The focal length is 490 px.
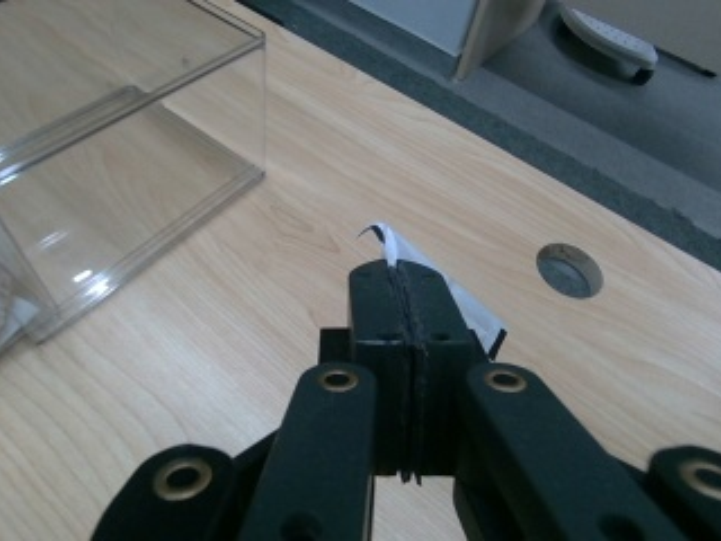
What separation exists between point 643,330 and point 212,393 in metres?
0.284

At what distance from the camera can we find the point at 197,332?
0.939ft

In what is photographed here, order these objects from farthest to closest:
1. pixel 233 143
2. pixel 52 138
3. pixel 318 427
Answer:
pixel 52 138, pixel 233 143, pixel 318 427

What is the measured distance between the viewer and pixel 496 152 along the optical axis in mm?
427

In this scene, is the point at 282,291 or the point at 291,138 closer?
the point at 282,291

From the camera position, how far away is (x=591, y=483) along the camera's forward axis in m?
0.052

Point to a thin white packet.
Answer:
(388,240)

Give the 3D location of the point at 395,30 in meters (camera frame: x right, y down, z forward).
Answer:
(0.112, -0.776, 1.581)

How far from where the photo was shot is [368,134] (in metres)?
0.415

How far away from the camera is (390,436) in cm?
8.1

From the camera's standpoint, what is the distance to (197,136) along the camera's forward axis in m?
0.279

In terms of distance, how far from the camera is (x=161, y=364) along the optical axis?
0.272m

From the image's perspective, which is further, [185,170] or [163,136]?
[185,170]

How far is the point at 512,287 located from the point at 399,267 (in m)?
0.243

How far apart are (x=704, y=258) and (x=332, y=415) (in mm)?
1515

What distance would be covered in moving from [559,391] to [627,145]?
1481mm

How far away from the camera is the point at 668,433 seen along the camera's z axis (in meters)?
0.294

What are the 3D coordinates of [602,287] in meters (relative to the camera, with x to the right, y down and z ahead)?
(0.174, 0.012, 0.355)
